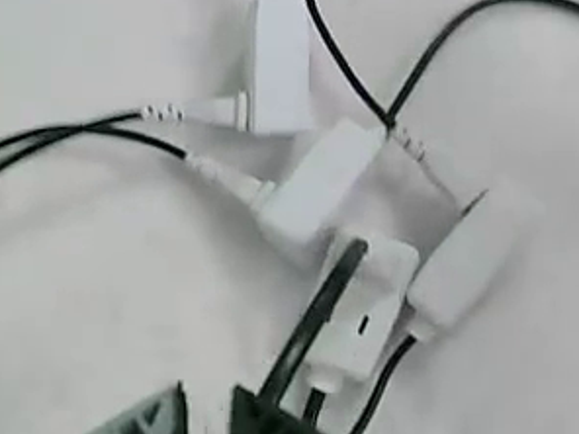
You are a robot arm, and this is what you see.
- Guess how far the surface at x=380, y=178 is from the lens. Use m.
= 0.309
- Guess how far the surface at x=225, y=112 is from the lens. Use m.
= 0.304
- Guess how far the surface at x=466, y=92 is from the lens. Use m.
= 0.312
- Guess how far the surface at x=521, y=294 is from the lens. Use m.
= 0.298
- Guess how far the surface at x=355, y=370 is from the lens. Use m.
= 0.281
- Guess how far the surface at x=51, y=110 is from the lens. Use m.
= 0.329
